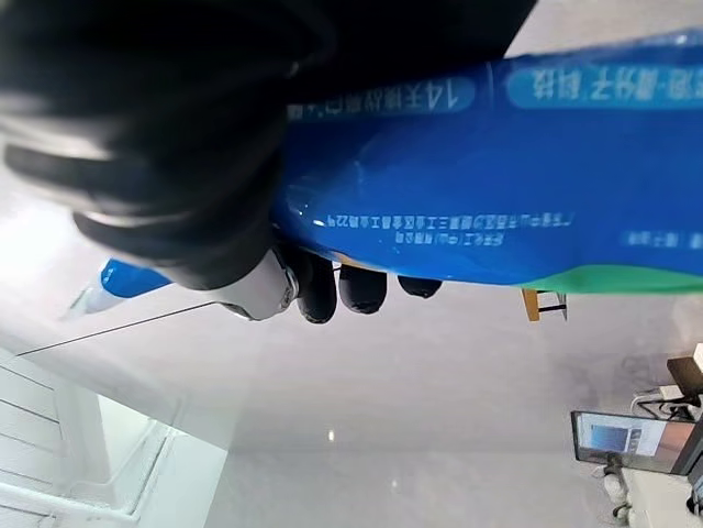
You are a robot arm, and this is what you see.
Q: Let me know the depth of the surface at (480, 33). A rough figure will do.
A: 6 cm
Q: I'd like to know the distance between the surface at (133, 235) and the surface at (398, 246). A rough figure will do.
A: 6 cm
Q: How far is the surface at (398, 246) from where the picture was taken? A rough figure will do.
A: 8 cm
